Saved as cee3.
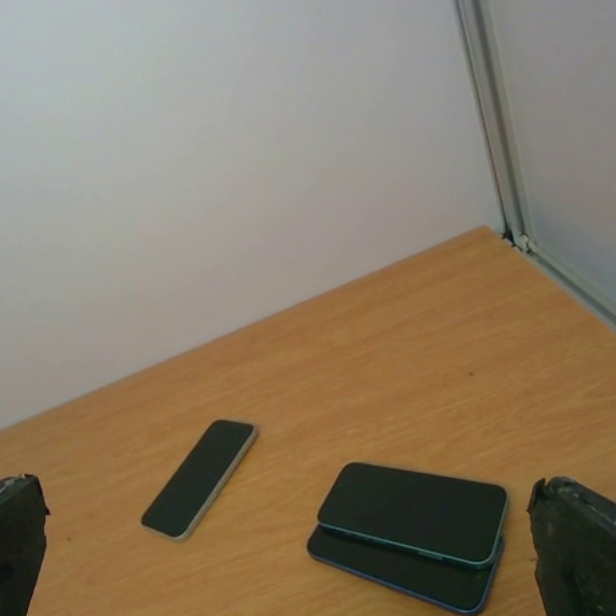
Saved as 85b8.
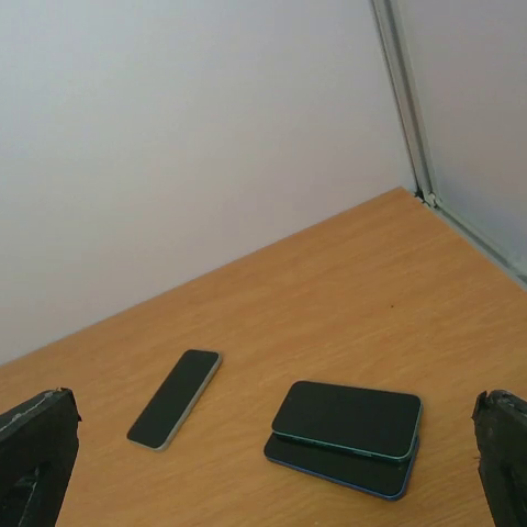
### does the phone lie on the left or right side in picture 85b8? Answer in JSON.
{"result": "left"}

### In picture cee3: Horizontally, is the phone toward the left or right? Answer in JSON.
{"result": "left"}

